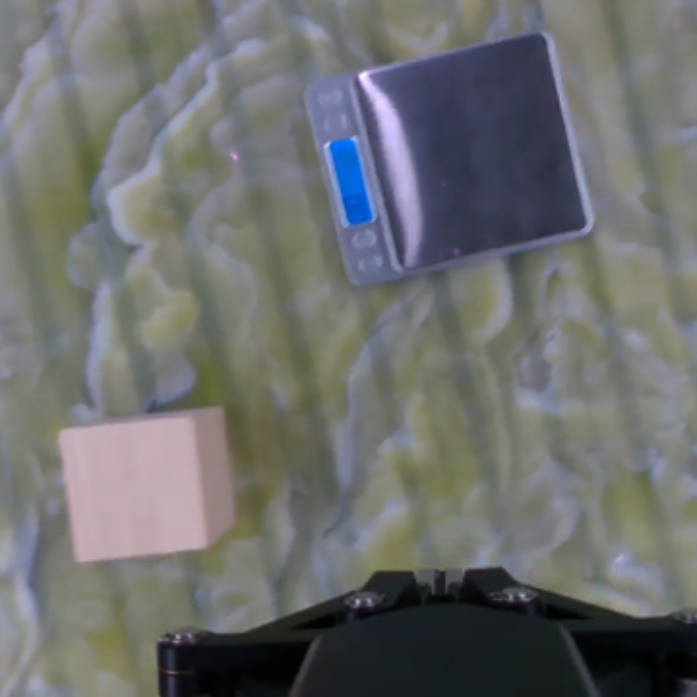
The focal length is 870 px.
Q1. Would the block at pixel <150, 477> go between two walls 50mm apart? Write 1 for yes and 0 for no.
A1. 0

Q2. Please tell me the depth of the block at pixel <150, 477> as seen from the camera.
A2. About 394mm

